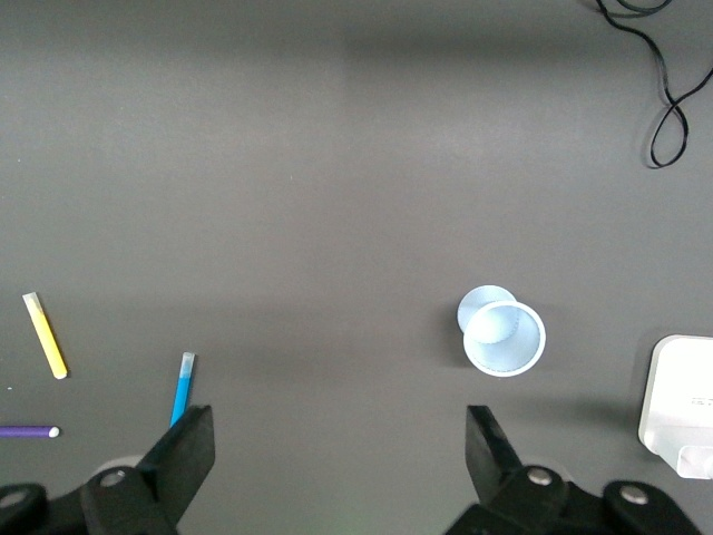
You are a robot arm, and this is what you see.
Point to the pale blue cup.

x=501, y=331

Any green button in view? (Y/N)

N

